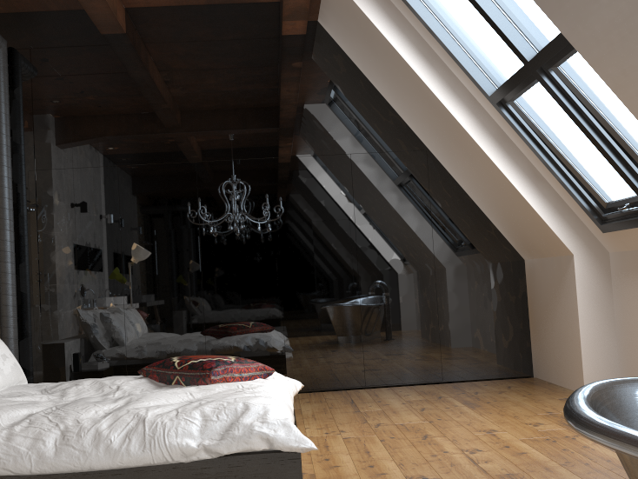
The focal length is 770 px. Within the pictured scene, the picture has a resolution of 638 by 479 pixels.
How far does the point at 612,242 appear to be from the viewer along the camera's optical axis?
5.42 meters

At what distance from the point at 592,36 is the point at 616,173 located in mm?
1627

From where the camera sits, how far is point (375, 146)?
6.65 metres

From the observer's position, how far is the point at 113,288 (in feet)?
21.2

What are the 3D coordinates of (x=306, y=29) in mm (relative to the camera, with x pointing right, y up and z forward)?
(-107, 1787, 6545)

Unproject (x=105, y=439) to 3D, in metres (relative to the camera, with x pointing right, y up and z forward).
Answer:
(-0.90, -0.84, 3.25)

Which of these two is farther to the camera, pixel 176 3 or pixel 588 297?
pixel 176 3

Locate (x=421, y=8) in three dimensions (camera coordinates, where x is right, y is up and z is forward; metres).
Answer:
(0.71, 1.60, 5.34)

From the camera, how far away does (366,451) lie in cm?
410

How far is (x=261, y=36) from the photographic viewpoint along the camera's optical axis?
6.65m

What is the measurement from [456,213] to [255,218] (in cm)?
173

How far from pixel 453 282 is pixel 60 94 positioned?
371 centimetres

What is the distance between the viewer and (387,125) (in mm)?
6668

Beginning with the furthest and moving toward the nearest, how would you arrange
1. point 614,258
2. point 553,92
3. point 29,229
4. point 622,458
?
point 29,229, point 614,258, point 553,92, point 622,458

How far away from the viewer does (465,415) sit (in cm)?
499

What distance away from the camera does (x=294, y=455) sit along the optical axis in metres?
3.29

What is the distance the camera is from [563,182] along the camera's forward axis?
5.33m

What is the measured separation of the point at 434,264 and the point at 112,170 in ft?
9.35

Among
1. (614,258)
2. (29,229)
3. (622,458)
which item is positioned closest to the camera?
(622,458)

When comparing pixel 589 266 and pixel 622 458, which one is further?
pixel 589 266

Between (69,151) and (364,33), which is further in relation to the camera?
(69,151)

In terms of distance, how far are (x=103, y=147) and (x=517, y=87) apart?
348cm

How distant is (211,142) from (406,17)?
1.99 metres
